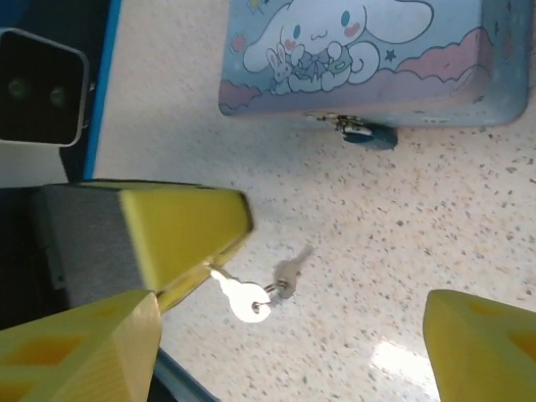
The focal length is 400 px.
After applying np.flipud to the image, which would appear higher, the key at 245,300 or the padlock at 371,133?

The key

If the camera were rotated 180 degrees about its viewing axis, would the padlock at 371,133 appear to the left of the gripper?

Yes

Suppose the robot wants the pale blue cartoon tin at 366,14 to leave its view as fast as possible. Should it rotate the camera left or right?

Left

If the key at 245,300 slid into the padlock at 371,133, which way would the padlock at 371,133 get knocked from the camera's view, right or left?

Right

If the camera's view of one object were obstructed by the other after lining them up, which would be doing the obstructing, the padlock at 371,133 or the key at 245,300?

The key

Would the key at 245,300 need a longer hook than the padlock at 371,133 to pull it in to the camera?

No

